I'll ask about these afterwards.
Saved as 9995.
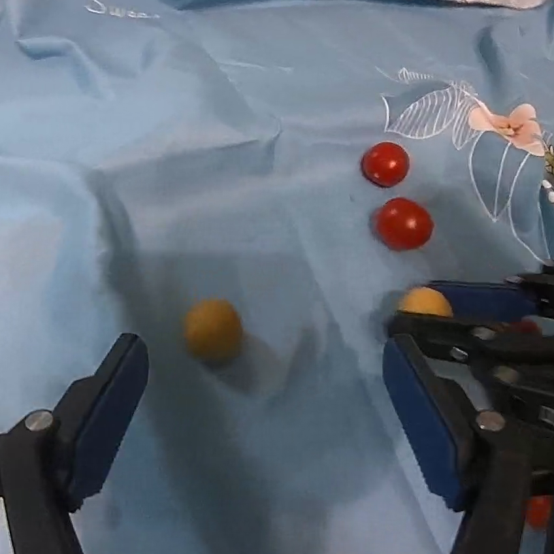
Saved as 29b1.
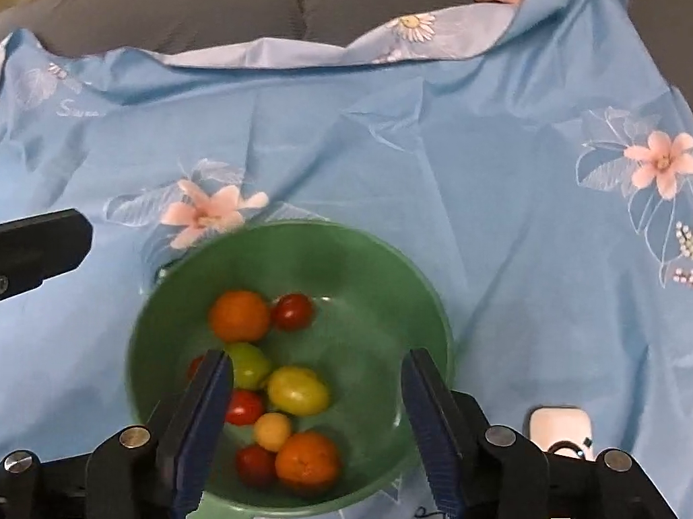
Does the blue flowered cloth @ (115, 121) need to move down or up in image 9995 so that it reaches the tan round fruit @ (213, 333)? down
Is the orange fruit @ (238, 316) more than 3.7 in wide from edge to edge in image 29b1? no
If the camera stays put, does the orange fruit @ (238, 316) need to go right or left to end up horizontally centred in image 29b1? right
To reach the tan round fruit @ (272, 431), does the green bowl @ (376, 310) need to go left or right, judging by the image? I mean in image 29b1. left
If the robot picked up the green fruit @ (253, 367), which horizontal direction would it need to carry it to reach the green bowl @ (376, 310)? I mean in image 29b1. right
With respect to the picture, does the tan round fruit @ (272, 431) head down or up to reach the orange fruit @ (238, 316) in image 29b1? up
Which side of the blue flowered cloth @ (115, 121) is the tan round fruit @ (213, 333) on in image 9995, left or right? right
